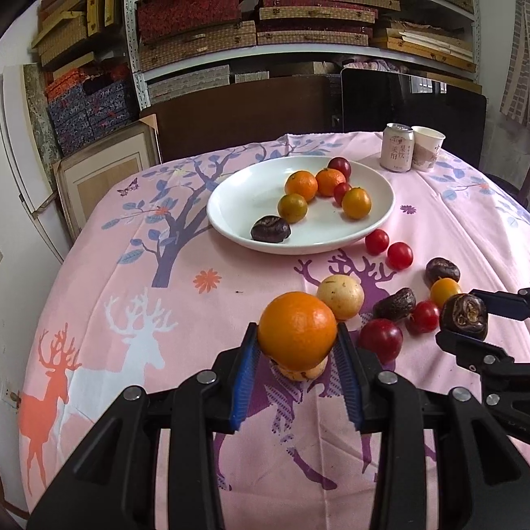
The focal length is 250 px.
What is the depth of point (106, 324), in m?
0.220
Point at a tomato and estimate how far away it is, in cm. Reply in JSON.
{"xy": [377, 241], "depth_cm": 27.2}
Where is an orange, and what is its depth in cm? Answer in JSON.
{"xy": [296, 334], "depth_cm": 9.8}
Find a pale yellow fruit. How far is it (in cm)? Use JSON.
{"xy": [339, 291], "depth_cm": 21.0}
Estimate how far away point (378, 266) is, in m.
0.269
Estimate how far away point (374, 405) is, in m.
0.065
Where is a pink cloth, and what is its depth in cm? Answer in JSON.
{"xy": [151, 293], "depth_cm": 25.5}
